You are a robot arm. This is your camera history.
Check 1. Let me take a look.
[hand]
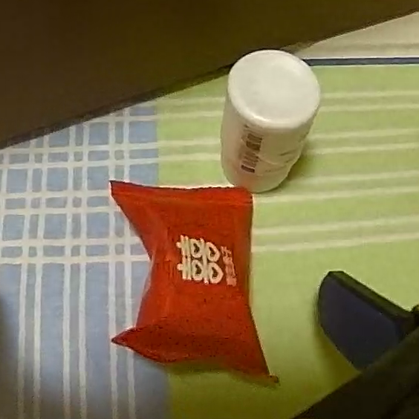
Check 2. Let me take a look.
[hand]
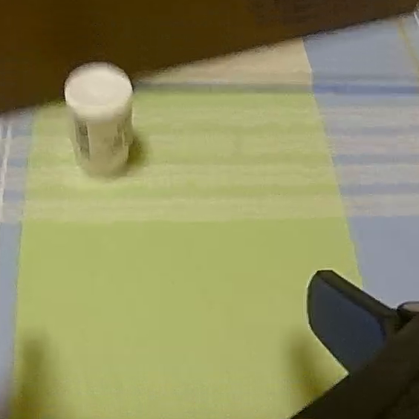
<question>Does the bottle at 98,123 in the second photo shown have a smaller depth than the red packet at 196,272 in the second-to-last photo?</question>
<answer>No.</answer>
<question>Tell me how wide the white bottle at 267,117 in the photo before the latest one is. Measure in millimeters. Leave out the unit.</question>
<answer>26</answer>
